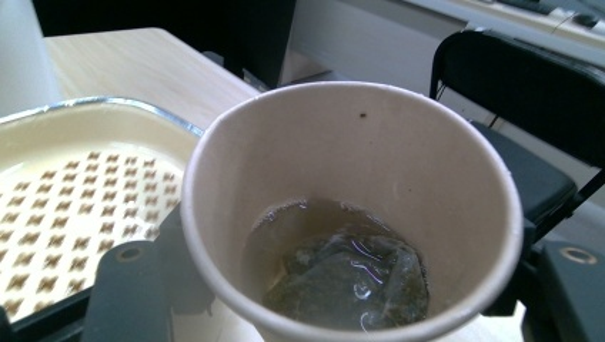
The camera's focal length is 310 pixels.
The range from the camera to the point at (349,14) is 60.7 in.
The paper cup near (350,214) and the point at (120,68) sit about 19.6 in from each other.
Of the two, the point at (598,120) and the paper cup near (350,214), the one nearest the camera is the paper cup near (350,214).
